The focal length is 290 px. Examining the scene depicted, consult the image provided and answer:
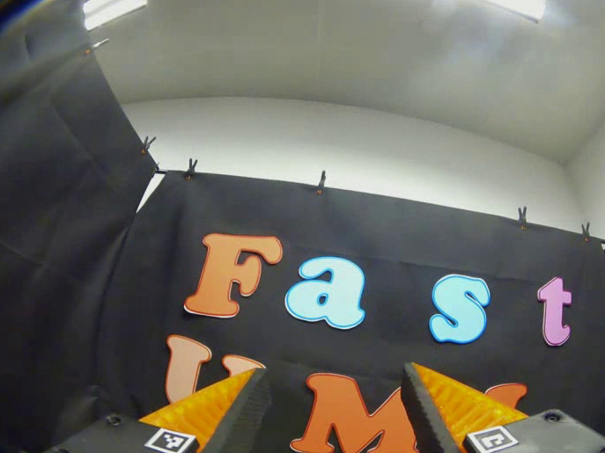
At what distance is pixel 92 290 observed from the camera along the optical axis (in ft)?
2.203

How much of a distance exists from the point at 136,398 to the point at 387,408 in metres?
0.661

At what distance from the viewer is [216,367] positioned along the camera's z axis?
1.891ft

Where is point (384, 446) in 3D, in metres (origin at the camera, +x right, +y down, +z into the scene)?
(0.150, 0.500, 0.380)

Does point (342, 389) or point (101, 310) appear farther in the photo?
point (101, 310)

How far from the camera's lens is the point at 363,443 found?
0.394 meters

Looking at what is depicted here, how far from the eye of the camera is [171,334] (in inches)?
25.25

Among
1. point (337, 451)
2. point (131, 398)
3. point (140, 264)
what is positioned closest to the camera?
point (337, 451)

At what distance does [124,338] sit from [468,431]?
0.859 m

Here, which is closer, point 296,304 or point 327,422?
point 327,422

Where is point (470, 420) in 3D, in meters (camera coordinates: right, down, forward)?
(0.058, 0.078, 0.063)

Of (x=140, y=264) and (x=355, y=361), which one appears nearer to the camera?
(x=355, y=361)

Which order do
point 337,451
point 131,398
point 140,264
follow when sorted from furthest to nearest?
point 140,264
point 131,398
point 337,451

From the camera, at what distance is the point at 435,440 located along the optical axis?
5.9 cm

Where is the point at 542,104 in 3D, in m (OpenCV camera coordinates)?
(1.404, -0.895, 1.070)

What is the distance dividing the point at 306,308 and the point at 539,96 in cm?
180.7

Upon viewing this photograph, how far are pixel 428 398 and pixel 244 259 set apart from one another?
702 millimetres

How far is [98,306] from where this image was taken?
2.190ft

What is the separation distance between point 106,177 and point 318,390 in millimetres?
960

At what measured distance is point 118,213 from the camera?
33.30 inches

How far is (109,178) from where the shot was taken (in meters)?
0.798

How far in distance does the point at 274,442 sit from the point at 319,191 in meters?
0.806

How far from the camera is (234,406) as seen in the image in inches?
3.61
